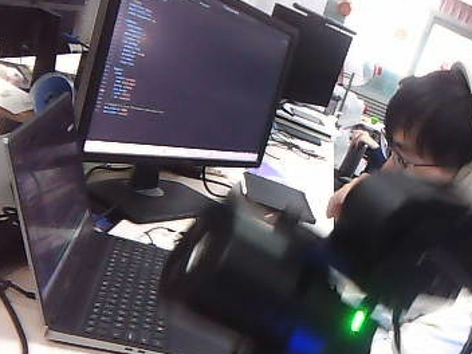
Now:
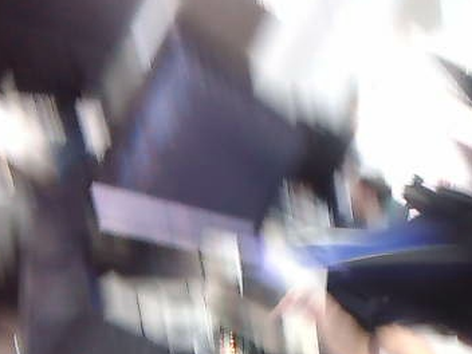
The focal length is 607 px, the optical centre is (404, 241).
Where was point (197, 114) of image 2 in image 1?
[165, 26]
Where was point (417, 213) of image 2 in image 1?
moved
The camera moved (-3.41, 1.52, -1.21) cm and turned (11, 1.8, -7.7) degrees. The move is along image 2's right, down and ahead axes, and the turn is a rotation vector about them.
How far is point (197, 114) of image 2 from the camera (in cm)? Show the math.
Same point in image 1: (165, 26)
Lens distortion: small
Without the rotation = (165, 26) rotated by (-11, -1.8, 7.7) degrees = (178, 119)
Disparity in x = 178 - 197 = -19 px
Pixels from centre = 178 - 404 = -226 px
Depth = (focal length * move right - pixels from centre * move ahead) / disparity = (607 * (-3.41) - (-226) * (-1.21)) / (-19) = (-2069.87 - 273.46) / (-19) = -2343.33 / (-19) = 123.3 cm
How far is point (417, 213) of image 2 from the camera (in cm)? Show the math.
Same point in image 1: it moved, so can't triangulate
Depth by eye: about 30.5 cm
